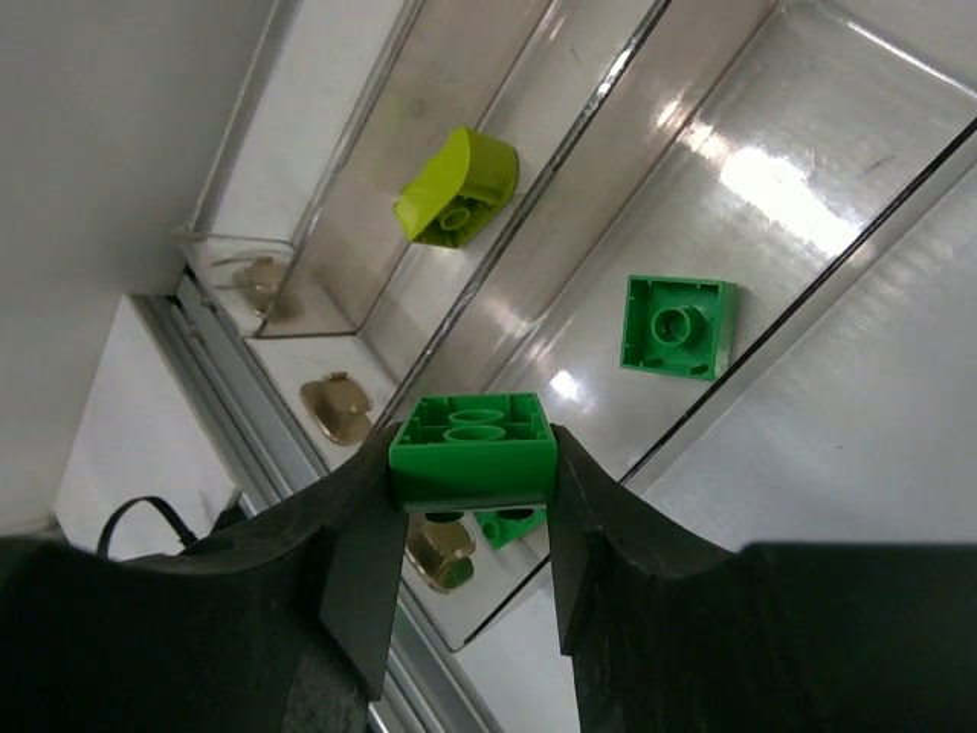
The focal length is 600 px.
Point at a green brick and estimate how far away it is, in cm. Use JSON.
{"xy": [469, 451], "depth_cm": 11.6}
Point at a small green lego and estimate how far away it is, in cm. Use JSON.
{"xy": [466, 184], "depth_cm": 22.8}
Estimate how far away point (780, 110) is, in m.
0.19
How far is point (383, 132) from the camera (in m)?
0.29
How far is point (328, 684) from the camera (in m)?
0.08
